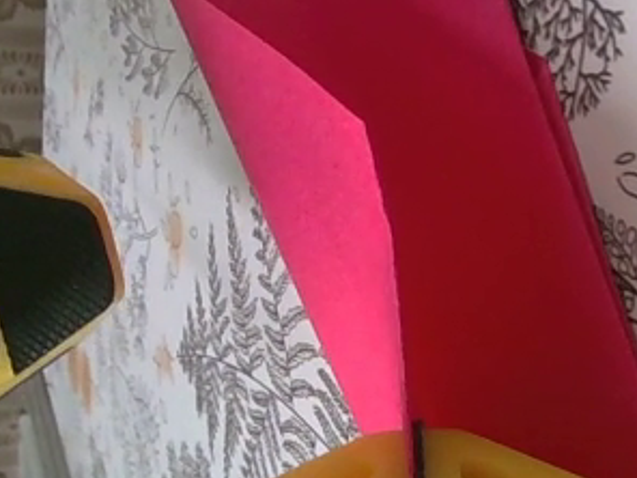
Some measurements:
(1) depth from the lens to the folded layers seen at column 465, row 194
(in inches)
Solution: 4.1 in.
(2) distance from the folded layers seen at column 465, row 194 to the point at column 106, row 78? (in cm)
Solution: 27.1 cm.
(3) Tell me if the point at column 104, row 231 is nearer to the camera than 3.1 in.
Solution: Nope.
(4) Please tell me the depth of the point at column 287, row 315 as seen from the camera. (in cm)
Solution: 17.7 cm.
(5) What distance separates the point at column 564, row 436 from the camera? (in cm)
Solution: 9.2 cm.
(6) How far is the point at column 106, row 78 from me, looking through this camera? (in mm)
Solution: 348 mm.
